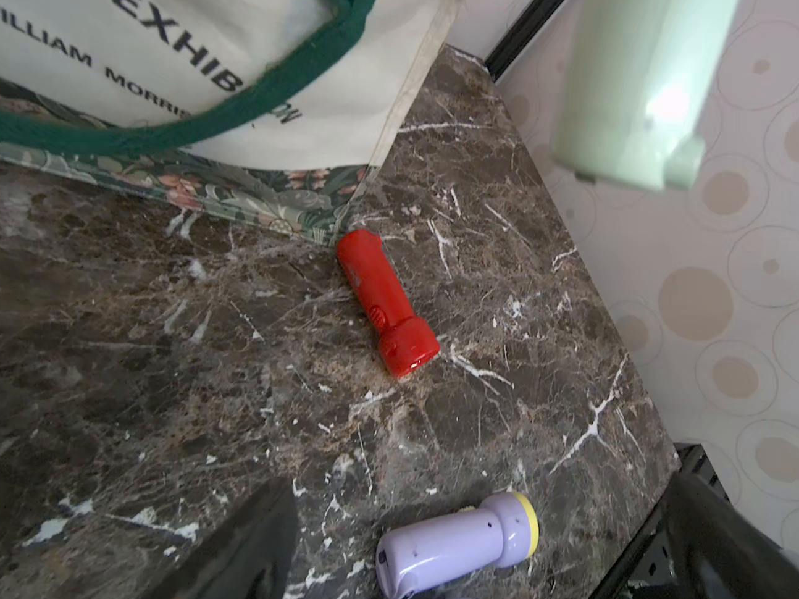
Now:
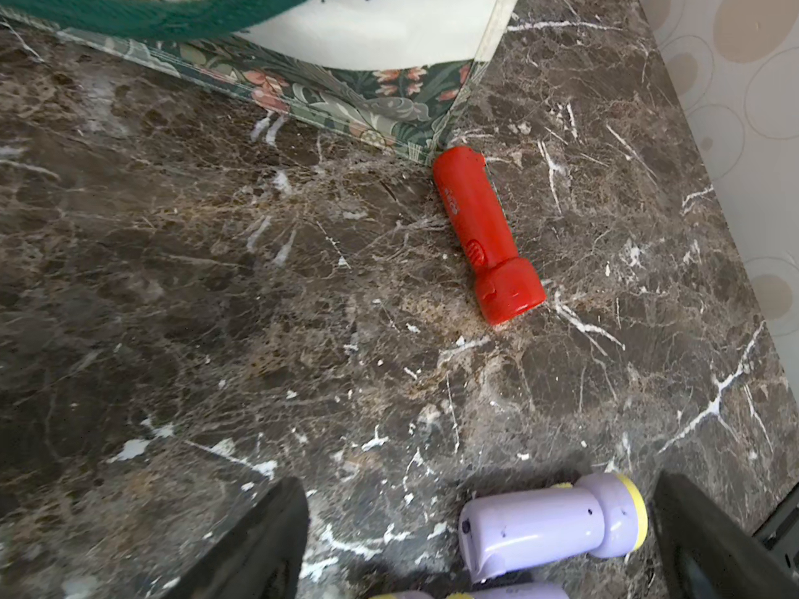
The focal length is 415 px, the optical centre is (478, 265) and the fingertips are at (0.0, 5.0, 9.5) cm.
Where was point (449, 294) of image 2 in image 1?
[356, 355]
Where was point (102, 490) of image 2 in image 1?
[16, 573]
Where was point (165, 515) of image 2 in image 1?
[85, 589]
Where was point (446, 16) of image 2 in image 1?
[346, 133]
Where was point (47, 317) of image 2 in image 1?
out of view
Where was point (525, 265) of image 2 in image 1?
[421, 323]
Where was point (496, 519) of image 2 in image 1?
[408, 542]
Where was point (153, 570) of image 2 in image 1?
out of view
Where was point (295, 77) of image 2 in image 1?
[213, 177]
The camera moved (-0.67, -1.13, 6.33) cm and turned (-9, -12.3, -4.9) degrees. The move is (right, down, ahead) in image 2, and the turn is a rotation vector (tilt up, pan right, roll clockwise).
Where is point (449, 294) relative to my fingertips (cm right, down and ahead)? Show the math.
Same point in image 1: (356, 355)
Lens distortion: small, but non-square pixels can throw off triangulation
Depth by eye ≈ 29.4 cm
Right of the camera ≈ -2.1 cm
Down from the camera ≈ 1.9 cm
From the fingertips = (right, down, depth) − fingertips = (-2.1, 1.9, 29.4) − (0.0, 5.0, 9.5) = (-2.1, -3.1, 19.9) cm
Between the fingers? no
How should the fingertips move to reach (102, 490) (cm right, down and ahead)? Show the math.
Same point in image 1: (16, 573)
Lens distortion: small
With the camera's turn undone = (16, 573) rotated by (9, 12.3, 4.9) degrees = (189, 414)
Disparity in x = 189 − 102 = 87 px
Pixels from centre = 189 − 478 = -289 px
Depth = (focal length × move right − pixels from centre × move ahead) / disparity = (415 × (-0.67) − (-289) × 6.33) / 87 = (-278.05 − (-1829.37)) / 87 = 1551.32 / 87 = 17.8 cm
Right of the camera ≈ -16.2 cm
Down from the camera ≈ 9.0 cm
From the fingertips = (right, down, depth) − fingertips = (-16.2, 9.0, 17.8) − (0.0, 5.0, 9.5) = (-16.2, 4.0, 8.3) cm
Between the fingers? no
